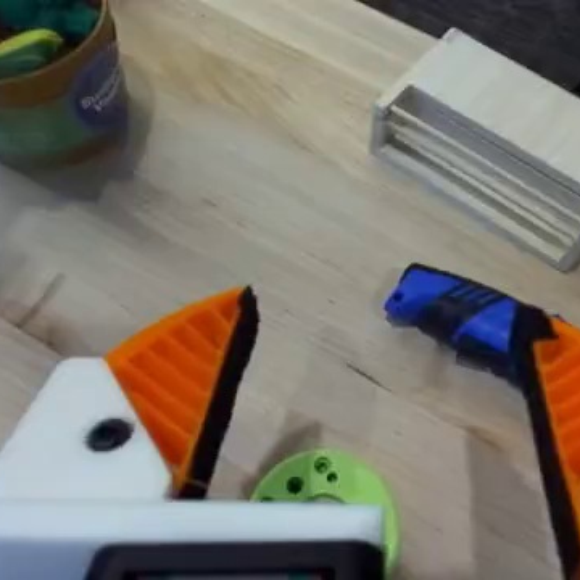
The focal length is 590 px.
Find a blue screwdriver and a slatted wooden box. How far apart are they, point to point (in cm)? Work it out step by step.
Blue screwdriver: at (463, 314), depth ≈ 38.1 cm
Slatted wooden box: at (511, 147), depth ≈ 42.8 cm
Offset across the image ≈ 12.6 cm
Depth offset = 42.8 − 38.1 = 4.7 cm
Total distance = √(offset across the image² + depth offset²) = √(12.6² + 4.7²) = 13.4 cm
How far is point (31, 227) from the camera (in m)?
0.418
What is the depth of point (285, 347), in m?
0.396
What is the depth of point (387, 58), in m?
0.529
